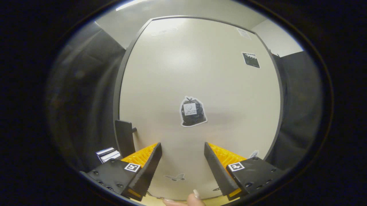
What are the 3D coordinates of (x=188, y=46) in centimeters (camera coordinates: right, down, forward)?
(0.4, -12.7, 13.6)

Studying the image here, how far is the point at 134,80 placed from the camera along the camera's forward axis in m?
0.14

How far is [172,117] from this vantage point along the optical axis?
0.13m

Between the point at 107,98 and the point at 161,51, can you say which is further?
the point at 107,98

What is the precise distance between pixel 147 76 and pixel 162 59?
43mm

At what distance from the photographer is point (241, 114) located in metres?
0.13

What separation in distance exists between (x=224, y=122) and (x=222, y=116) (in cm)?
1.1

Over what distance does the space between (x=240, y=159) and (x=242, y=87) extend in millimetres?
118

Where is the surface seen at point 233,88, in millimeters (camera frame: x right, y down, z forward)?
(74, -33, 129)

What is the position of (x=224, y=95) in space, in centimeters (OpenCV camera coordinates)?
(5.7, -1.9, 13.0)

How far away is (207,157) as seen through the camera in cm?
11.2

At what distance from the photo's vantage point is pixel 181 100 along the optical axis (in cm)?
13.4

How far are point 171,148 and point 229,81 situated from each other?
15.0 cm

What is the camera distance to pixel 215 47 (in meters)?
0.13

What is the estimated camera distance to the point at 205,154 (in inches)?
4.67

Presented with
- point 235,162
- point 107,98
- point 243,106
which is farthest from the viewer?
point 107,98

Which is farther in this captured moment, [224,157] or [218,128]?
[218,128]

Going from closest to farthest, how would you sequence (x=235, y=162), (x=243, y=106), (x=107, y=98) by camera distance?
(x=235, y=162), (x=243, y=106), (x=107, y=98)

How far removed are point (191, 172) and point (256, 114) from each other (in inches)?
6.41

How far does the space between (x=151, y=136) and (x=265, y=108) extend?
0.677ft

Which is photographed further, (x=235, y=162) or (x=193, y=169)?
(x=193, y=169)

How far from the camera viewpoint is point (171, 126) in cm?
13.4

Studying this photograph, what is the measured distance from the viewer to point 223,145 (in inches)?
4.99
